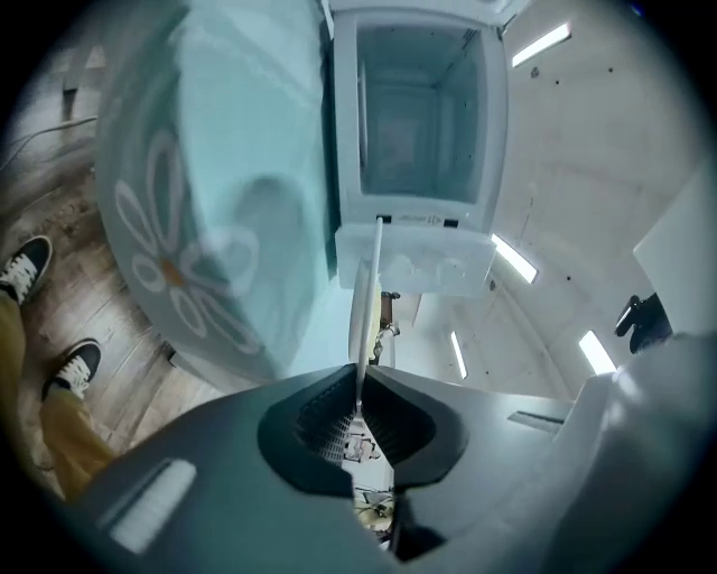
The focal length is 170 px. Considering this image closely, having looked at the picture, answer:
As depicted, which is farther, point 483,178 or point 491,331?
point 491,331

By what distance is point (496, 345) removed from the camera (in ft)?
8.954

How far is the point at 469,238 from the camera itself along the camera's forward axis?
219 millimetres

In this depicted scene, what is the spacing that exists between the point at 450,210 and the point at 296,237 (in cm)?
21.7

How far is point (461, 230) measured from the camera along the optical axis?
0.758ft

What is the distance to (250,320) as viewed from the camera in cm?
10.9

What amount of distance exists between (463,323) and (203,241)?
514.2 cm

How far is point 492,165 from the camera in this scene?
17.1 centimetres

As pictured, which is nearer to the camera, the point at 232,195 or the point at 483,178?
the point at 232,195

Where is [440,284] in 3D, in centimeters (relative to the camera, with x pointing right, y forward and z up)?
(13.0, 25.1, 0.0)

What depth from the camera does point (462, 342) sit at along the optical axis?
13.154 feet

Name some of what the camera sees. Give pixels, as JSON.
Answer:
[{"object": "flower-patterned cloth", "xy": [192, 248]}, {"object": "plate", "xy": [364, 303]}]

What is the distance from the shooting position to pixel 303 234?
0.573 ft

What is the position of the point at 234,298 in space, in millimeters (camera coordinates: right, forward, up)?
(-80, 94, -9)

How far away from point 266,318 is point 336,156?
0.782 ft

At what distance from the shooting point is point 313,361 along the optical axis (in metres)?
0.242

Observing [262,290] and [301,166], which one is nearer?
[262,290]

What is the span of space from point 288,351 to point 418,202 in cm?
25.7
